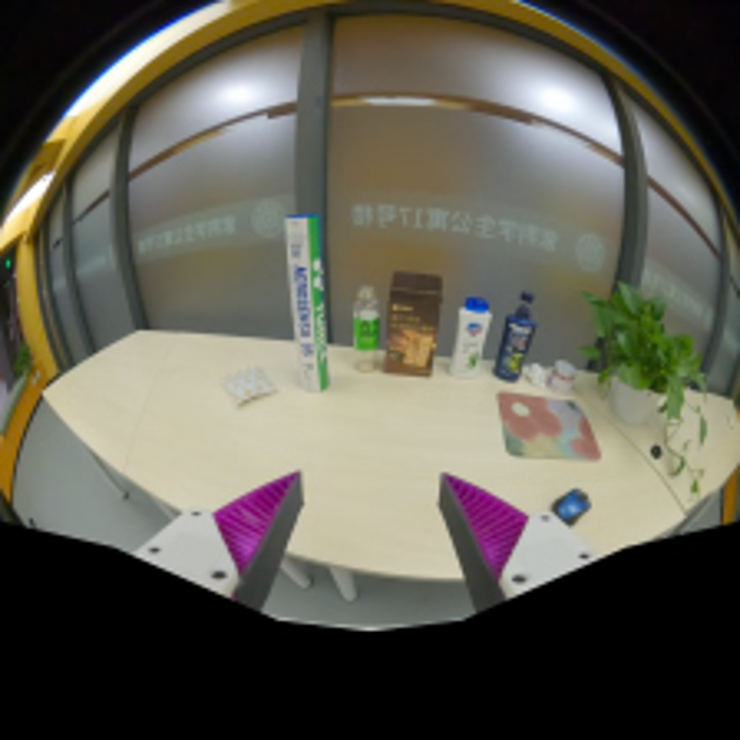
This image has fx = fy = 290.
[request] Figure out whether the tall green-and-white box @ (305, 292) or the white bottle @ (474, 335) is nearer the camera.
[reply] That's the tall green-and-white box.
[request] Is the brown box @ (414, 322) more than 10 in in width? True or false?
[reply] false
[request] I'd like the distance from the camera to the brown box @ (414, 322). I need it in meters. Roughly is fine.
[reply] It's roughly 0.64 m from the lens.
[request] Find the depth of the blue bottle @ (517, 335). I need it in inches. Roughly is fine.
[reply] Roughly 25 in.
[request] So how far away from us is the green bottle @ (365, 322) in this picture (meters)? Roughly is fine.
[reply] Its depth is about 0.66 m.
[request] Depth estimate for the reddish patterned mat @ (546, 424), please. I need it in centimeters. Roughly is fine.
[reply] Looks like 56 cm.
